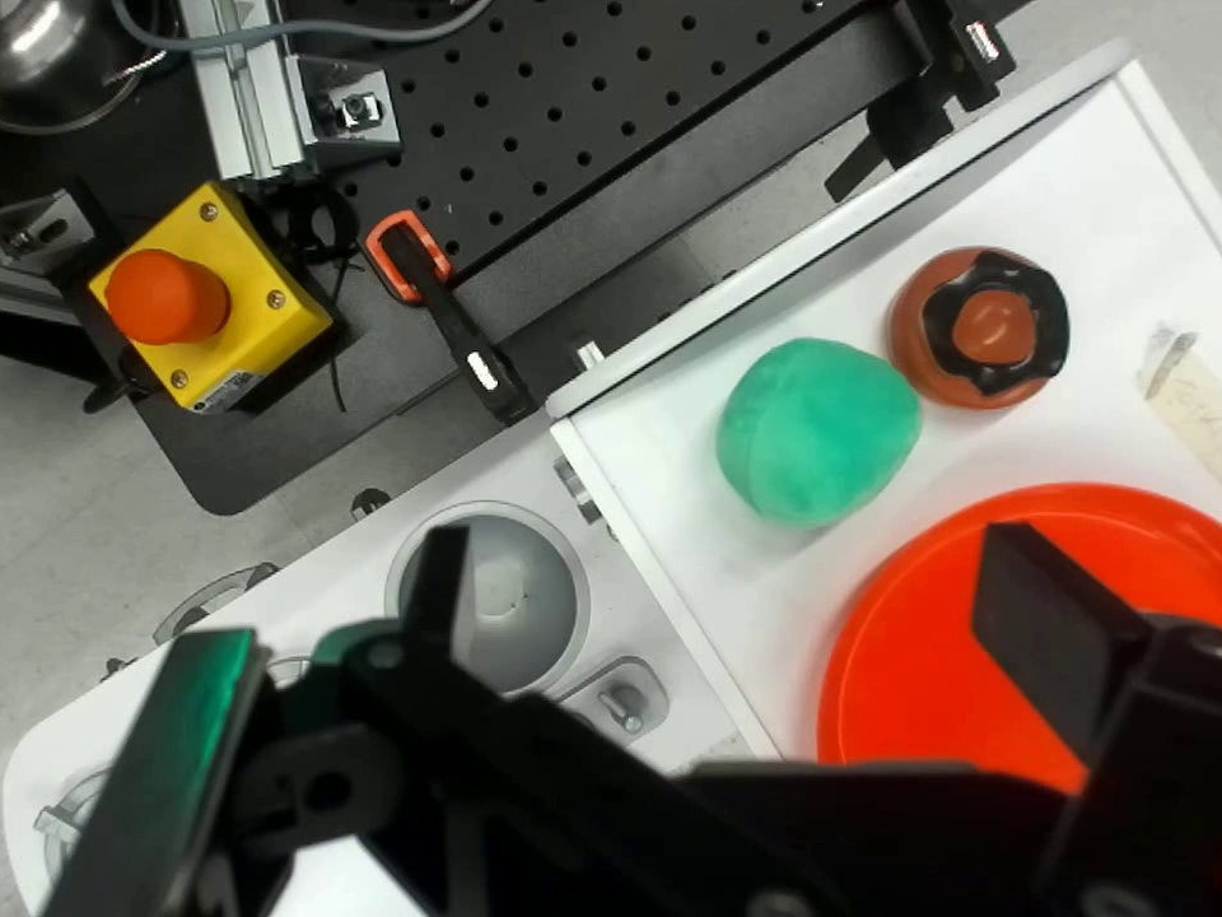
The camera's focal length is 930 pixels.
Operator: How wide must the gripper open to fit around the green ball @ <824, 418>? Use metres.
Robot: 0.065 m.
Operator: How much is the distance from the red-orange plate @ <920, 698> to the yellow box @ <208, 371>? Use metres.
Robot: 0.326 m.
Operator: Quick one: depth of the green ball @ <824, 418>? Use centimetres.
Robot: 29.8 cm.
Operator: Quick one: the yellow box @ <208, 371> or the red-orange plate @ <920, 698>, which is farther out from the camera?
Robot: The yellow box.
